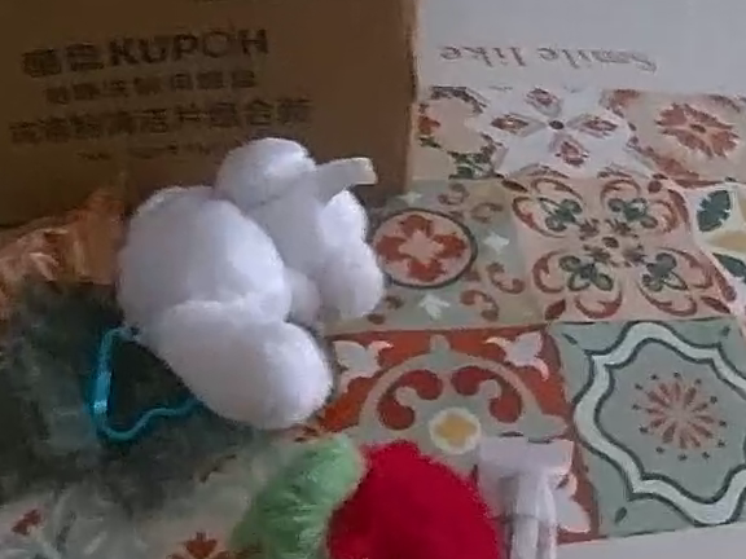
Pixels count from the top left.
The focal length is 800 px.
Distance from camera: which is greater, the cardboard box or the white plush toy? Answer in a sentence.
Looking at the cardboard box and the white plush toy, the one further back is the cardboard box.
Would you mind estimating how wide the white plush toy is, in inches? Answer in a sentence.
The width across the white plush toy works out to 3.5 in.
